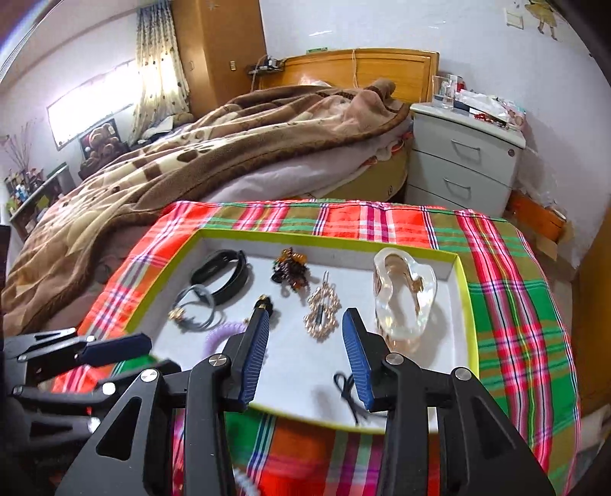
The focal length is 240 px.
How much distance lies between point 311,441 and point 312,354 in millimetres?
67

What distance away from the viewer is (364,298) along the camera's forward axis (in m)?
0.199

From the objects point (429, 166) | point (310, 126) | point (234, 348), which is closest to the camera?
point (234, 348)

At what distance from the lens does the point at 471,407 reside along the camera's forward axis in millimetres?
47

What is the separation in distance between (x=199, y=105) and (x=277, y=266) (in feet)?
7.359

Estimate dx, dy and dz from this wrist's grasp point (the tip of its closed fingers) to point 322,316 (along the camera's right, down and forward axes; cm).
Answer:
(1.4, 1.3, 6.0)

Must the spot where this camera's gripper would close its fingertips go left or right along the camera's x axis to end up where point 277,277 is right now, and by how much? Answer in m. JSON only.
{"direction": "left", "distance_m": 0.025}

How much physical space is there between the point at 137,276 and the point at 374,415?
0.301 m

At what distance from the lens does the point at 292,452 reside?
0.379 ft

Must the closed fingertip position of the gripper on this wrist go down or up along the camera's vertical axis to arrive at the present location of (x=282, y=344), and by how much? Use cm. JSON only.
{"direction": "down", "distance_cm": 3.3}

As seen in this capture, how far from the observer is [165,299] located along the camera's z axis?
0.208 meters

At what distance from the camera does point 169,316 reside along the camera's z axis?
0.204 m

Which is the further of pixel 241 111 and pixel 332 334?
pixel 241 111

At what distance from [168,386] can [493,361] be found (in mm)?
222

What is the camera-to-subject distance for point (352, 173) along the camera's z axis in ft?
2.043

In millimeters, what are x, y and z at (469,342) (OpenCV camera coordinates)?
(118, 61, 129)

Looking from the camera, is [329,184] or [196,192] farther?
[329,184]

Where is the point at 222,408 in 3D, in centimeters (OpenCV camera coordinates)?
(-2.6, 4.9, 6.1)

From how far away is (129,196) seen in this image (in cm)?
48.8

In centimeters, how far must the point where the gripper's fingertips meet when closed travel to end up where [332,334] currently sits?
5.9

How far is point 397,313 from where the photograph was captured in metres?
0.184

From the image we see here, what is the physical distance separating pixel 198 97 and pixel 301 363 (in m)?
2.329

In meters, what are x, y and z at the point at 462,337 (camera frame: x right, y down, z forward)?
(0.121, 0.062, 0.142)

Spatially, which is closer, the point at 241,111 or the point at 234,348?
the point at 234,348

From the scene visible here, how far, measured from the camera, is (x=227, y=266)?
24.6 centimetres

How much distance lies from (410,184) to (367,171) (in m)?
0.234

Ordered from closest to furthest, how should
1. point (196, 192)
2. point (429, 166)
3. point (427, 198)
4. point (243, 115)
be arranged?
point (196, 192), point (429, 166), point (427, 198), point (243, 115)
